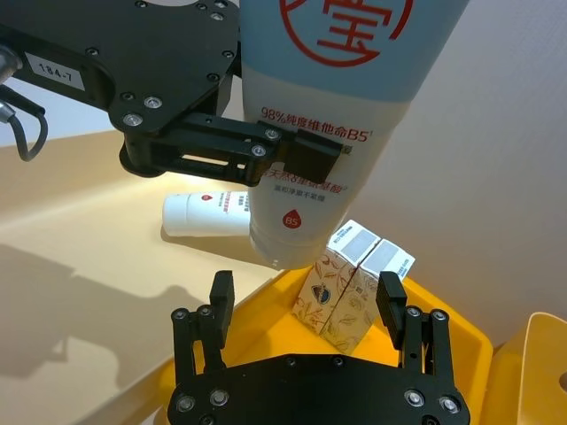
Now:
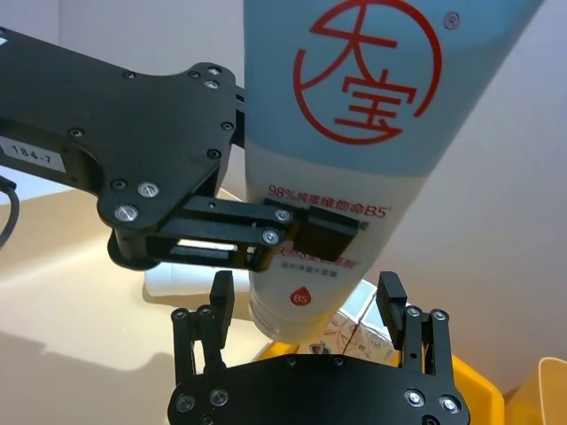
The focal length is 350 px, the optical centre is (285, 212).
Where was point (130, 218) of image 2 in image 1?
[136, 124]
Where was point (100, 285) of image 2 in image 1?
[123, 223]
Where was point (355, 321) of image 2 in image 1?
[354, 265]
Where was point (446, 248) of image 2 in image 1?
[452, 205]
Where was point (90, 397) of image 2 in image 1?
[112, 314]
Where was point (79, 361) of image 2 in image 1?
[103, 285]
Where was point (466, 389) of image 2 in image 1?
[458, 339]
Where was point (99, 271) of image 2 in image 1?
[123, 210]
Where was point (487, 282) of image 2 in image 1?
[490, 240]
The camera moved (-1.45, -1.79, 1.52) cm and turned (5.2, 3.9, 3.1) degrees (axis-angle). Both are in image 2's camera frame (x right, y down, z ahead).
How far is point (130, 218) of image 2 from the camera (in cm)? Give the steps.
Same point in image 1: (136, 124)
Lens distortion: small
With the camera's turn undone = (136, 124) rotated by (-5.2, -3.9, -3.1) degrees = (106, 164)
Disparity in y = 164 - 218 = -54 px
Pixels from centre = 164 - 212 = -48 px
Depth = (focal length * move down - pixels from centre * move ahead) / disparity = (350 * (-1.79) - (-48) * 1.52) / (-54) = (-626.5 - (-72.96)) / (-54) = -553.54 / (-54) = 10.3 cm
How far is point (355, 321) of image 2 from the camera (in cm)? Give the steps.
Same point in image 1: (354, 265)
Lens distortion: small
With the camera's turn undone = (354, 265) rotated by (-5.2, -3.9, -3.1) degrees = (334, 294)
Disparity in y = 294 - 321 = -27 px
Pixels from centre = 294 - 212 = 82 px
Depth = (focal length * move down - pixels from centre * move ahead) / disparity = (350 * (-1.79) - 82 * 1.52) / (-27) = (-626.5 - 124.64) / (-27) = -751.14 / (-27) = 27.8 cm
